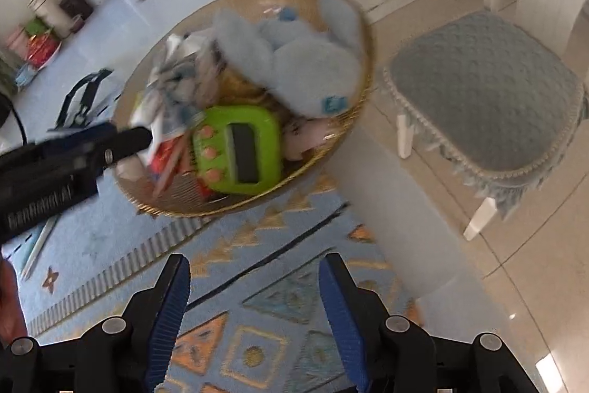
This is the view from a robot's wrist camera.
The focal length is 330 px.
Looking at the picture, what's the actual width of the green digital timer? No need to be exact.
Answer:
about 0.07 meters
Which is closer: the pale blue plush toy, the green digital timer?
Answer:
the pale blue plush toy
